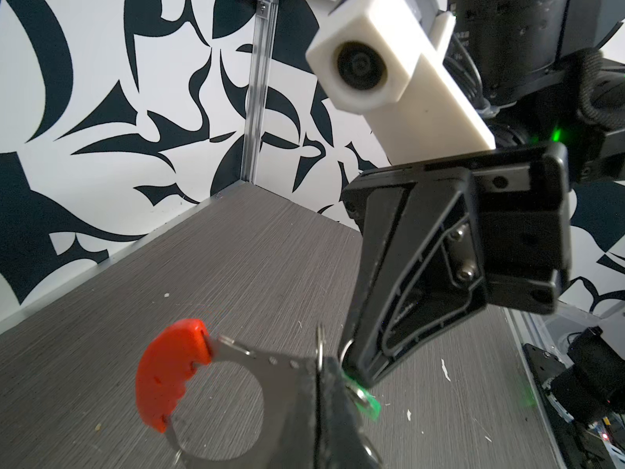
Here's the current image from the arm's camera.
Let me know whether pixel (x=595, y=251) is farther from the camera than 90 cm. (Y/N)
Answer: N
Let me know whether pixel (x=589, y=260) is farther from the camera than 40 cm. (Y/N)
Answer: Y
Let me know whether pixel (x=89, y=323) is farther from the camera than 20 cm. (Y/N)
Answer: Y
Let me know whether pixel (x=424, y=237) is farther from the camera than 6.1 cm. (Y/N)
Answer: Y
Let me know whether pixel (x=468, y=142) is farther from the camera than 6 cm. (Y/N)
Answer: Y
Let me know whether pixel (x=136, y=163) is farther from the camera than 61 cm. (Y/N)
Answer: N
